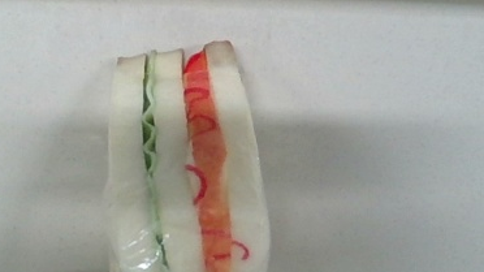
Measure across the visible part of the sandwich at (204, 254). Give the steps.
Real size ≈ 4.8 cm
Opposite edges: (109, 259), (268, 252)
Apparent size = √((268 - 109)² + (259 - 252)²) = 159 px
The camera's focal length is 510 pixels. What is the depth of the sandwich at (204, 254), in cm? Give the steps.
Distance from the camera = focal length × real size / apparent size = 510 × 4.8 / 159 = 15.4 cm
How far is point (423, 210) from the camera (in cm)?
22.7
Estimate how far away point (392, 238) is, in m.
0.229
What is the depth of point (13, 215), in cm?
20.7
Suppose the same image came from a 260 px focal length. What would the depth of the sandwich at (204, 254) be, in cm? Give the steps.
Distance from the camera = focal length × real size / apparent size = 260 × 4.8 / 159 = 7.8 cm
